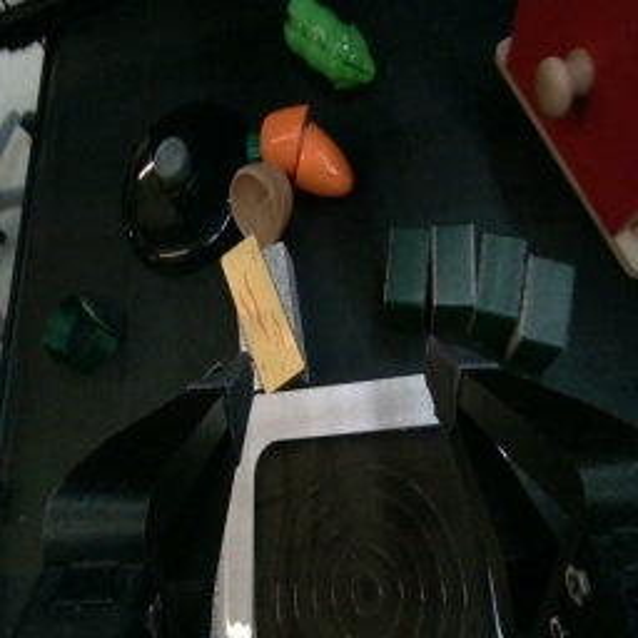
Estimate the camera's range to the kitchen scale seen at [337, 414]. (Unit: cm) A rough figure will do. 24 cm
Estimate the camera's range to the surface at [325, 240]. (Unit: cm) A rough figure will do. 30 cm
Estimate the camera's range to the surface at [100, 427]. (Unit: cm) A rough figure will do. 30 cm
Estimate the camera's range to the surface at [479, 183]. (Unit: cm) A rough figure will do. 29 cm
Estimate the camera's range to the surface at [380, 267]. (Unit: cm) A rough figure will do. 29 cm
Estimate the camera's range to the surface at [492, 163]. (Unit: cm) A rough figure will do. 29 cm
